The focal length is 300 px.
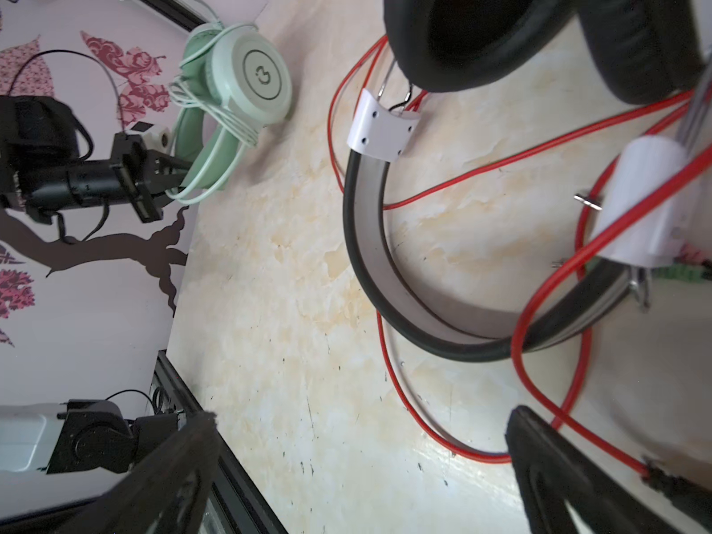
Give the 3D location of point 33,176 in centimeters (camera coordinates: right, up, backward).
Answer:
(-38.8, 10.2, -36.3)

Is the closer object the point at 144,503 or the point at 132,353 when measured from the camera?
the point at 144,503

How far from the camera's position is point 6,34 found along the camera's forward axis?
1.752 ft

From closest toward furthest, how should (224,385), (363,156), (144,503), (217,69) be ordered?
1. (144,503)
2. (363,156)
3. (217,69)
4. (224,385)

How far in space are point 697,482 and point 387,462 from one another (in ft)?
0.472

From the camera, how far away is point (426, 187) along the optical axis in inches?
8.29

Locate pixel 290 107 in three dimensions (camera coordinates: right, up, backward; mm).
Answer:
(-91, 209, -412)

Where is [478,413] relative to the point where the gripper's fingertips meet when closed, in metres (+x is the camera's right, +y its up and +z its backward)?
(0.064, -0.026, -0.064)

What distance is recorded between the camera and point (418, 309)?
186 mm

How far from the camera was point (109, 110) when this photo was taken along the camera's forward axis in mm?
635

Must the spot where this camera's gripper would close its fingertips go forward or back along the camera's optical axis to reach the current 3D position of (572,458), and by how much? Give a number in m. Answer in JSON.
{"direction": "back", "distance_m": 0.026}

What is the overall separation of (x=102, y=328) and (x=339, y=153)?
674 millimetres

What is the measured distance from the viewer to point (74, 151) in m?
0.387

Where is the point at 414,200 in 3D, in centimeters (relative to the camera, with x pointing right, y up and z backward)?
(4.3, 4.6, -21.6)

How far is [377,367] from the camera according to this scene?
21.8cm

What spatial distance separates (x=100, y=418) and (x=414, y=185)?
1.548 ft

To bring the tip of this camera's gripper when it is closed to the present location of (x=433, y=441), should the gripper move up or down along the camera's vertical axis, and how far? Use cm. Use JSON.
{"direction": "down", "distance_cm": 4.8}

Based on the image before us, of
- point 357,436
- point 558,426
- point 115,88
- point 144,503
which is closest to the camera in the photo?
point 144,503

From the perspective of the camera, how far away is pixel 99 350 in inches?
25.95

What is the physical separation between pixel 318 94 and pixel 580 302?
351 mm

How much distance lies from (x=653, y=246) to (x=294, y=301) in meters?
0.279

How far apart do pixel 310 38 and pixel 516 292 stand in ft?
1.381

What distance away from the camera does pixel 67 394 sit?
63.2 cm

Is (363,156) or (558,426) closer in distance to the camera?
(558,426)

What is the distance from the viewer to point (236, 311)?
0.424 metres

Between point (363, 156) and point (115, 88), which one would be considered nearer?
point (363, 156)

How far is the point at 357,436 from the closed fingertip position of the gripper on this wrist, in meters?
0.143
